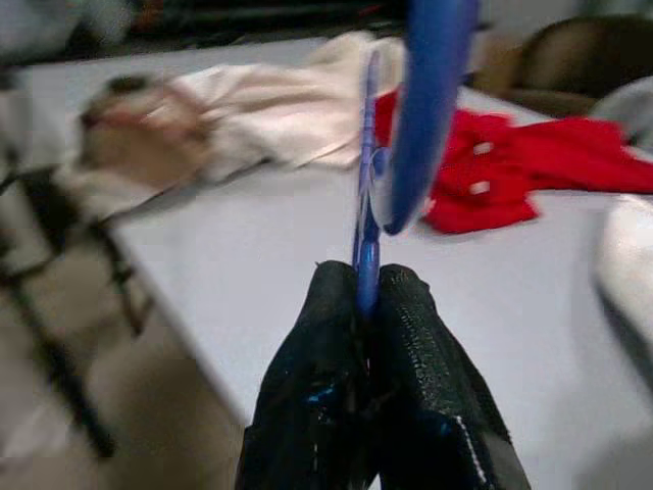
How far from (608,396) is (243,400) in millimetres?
226

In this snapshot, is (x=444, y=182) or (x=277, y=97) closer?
(x=444, y=182)

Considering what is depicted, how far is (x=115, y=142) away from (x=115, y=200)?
51mm

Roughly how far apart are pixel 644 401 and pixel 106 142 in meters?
0.447

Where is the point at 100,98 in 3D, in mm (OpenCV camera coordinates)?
(-204, -129, 381)

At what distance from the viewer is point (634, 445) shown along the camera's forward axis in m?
0.236

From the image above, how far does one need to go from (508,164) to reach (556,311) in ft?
0.512

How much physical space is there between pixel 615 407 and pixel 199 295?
0.281 meters

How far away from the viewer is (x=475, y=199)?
0.389 meters

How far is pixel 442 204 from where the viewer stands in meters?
0.388

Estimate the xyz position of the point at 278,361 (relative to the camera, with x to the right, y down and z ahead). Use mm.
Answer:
(-7, 20, 67)

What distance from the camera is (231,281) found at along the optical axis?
0.316 meters

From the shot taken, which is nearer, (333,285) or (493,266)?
(333,285)

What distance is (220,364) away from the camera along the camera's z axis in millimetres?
256

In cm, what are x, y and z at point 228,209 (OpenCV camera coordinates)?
(-9.1, -2.8, 39.7)

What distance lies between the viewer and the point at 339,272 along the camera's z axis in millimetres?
88

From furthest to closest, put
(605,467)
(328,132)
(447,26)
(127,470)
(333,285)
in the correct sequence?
1. (127,470)
2. (328,132)
3. (605,467)
4. (333,285)
5. (447,26)

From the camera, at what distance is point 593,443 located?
234mm

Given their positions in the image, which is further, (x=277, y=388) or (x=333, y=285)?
(x=333, y=285)

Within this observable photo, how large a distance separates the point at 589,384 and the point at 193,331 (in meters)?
0.260

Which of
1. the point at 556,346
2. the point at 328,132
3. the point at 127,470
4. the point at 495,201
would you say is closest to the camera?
the point at 556,346

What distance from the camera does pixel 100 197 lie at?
37.0cm

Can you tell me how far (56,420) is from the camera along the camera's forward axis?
0.873 metres
